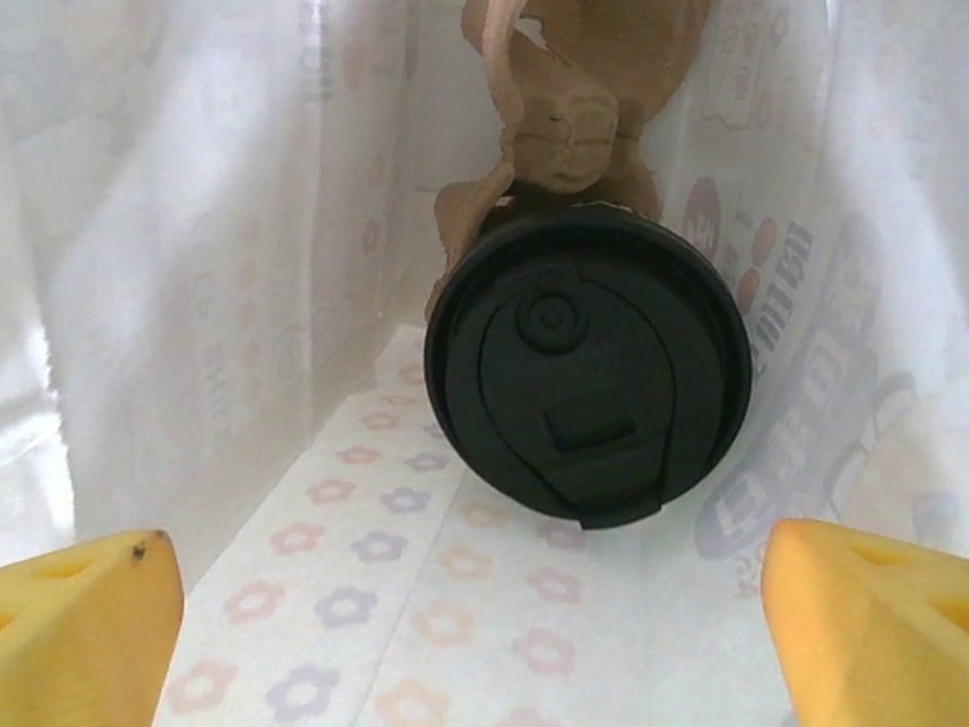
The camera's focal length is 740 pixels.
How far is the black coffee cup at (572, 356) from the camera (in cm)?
18.8
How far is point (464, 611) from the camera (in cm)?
17.3
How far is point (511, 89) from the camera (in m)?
0.223
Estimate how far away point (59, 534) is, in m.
0.124
